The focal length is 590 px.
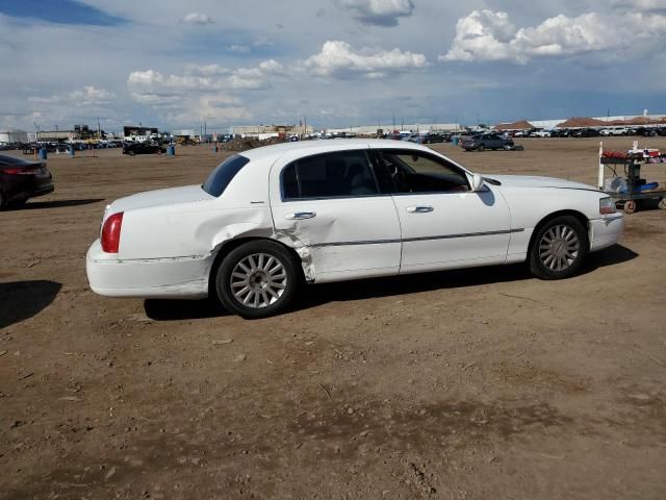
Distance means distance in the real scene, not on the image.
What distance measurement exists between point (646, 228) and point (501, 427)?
6805 mm

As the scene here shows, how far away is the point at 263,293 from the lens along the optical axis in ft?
17.7

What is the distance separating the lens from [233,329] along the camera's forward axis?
522cm

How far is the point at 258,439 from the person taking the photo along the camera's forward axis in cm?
341

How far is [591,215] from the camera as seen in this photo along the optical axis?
248 inches

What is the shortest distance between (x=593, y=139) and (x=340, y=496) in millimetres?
73156

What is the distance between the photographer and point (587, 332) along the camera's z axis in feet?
15.7

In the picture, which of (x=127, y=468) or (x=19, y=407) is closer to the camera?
(x=127, y=468)

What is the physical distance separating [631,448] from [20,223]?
468 inches

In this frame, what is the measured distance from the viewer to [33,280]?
23.1 feet

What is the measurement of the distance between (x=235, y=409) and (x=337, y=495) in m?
1.13

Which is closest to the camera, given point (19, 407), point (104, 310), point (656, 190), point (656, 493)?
point (656, 493)

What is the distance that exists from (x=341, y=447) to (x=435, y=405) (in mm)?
730

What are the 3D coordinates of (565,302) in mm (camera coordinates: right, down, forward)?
(2179, 492, 5570)

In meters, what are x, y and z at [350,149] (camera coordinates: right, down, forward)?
(0.17, -0.97, 5.74)

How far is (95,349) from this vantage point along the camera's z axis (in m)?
4.89

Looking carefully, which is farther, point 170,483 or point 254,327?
point 254,327

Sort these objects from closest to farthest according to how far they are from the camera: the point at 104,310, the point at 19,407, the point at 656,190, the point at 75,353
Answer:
the point at 19,407 → the point at 75,353 → the point at 104,310 → the point at 656,190

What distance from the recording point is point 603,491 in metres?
2.81

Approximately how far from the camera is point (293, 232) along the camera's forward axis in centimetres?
537

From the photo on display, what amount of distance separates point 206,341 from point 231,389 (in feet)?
3.23

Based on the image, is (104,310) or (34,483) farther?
(104,310)

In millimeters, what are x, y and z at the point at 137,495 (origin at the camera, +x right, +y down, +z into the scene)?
(-963, 1210, 2936)
